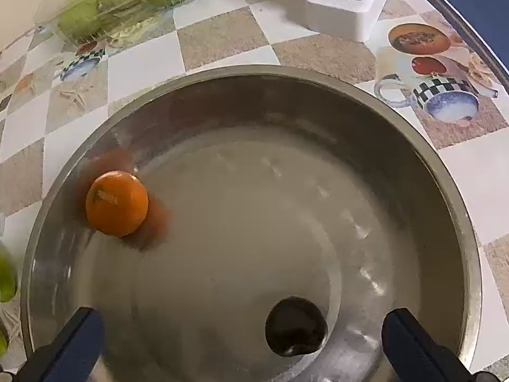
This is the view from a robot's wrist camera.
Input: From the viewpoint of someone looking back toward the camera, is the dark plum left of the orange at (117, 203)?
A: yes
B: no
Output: A: yes
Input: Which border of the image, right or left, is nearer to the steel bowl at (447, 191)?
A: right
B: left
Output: A: right
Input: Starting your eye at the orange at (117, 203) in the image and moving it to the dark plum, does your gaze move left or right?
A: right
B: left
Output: A: right
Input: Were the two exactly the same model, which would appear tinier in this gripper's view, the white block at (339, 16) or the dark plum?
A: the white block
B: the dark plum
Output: A: the white block
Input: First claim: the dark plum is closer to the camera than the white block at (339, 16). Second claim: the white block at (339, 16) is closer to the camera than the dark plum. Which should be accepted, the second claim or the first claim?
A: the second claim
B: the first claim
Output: B: the first claim
